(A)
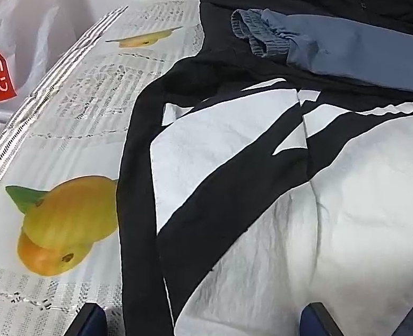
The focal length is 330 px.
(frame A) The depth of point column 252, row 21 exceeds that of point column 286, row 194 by 14.4 cm.
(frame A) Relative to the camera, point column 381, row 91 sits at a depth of 24.5 cm.
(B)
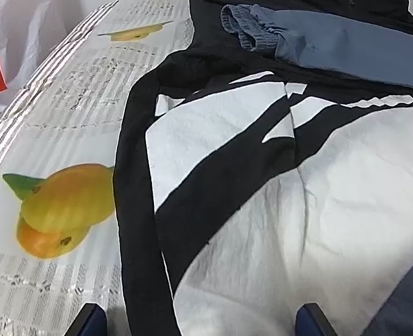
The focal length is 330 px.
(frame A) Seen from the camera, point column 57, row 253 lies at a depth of 13.6 cm.
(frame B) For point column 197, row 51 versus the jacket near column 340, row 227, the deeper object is point column 197, row 51.
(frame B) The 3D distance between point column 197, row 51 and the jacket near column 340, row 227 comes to 16.6 cm.
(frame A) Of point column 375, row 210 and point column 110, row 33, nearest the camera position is point column 375, row 210.
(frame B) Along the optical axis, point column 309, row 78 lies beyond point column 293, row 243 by 12.1 cm.
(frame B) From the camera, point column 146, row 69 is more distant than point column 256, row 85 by 5.2 cm.
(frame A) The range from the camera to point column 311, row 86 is 24.5 cm.
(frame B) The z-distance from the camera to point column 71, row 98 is 23.5 cm.
